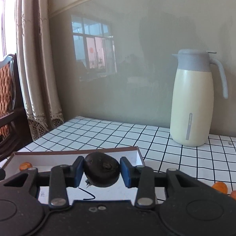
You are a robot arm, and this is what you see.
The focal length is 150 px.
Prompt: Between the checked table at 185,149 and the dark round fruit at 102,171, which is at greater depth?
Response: the checked table

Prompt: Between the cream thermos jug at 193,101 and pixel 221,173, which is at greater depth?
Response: the cream thermos jug at 193,101

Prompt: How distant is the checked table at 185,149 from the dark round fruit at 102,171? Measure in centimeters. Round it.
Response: 34 cm

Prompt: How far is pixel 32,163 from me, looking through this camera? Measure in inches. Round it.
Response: 13 in

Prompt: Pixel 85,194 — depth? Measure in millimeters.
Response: 254 mm

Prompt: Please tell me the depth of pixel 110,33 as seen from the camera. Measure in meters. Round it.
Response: 0.50 m

